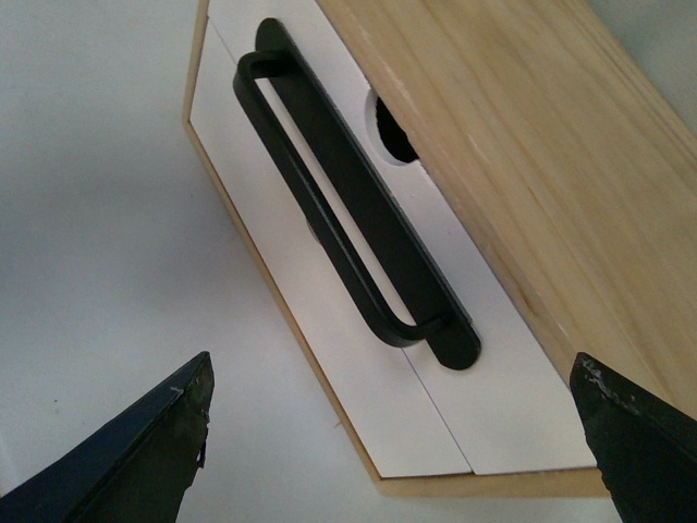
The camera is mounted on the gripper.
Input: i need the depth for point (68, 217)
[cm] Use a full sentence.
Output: Along the camera's viewing axis, point (68, 217) is 30.8 cm out.
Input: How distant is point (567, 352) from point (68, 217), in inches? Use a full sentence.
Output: The straight-line distance between point (68, 217) and point (567, 352) is 12.8 in.
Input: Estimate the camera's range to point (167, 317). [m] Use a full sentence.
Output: The distance between the lens and point (167, 317) is 0.307 m.
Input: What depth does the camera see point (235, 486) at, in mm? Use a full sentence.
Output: The distance between the lens and point (235, 486) is 280 mm.
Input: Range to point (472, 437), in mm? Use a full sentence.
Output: Point (472, 437) appears at a camera distance of 211 mm.
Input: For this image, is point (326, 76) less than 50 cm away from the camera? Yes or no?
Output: Yes
